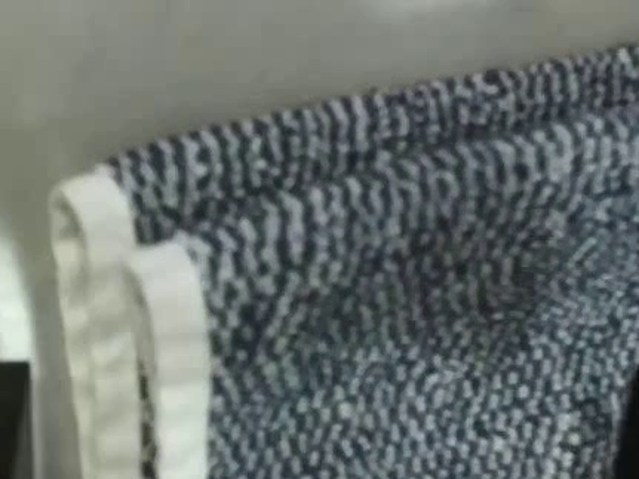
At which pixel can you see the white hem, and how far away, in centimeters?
(177,393), 14.1 centimeters

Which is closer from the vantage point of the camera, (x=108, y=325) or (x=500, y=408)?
(x=108, y=325)

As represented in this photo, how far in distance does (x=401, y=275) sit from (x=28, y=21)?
0.062m

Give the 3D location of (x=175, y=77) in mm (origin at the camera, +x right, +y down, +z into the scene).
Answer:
(-21, -24, 159)

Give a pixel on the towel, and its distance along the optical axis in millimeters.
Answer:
(515, 347), 180 millimeters

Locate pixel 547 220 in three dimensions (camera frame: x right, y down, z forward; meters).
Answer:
(0.032, -0.003, 0.164)

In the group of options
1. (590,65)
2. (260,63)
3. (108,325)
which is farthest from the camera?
(590,65)

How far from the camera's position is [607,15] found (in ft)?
0.660

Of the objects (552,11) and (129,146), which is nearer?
(129,146)

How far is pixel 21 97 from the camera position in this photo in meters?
0.147

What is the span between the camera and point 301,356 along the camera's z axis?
0.151 metres

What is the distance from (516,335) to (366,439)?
0.029 m

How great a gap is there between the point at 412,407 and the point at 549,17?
0.233ft

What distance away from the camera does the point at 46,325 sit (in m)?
0.158

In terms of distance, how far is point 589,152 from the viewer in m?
0.166

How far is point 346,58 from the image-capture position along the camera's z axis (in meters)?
0.174

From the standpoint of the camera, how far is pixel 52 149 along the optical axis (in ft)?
0.497

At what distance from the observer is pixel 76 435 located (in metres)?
0.167
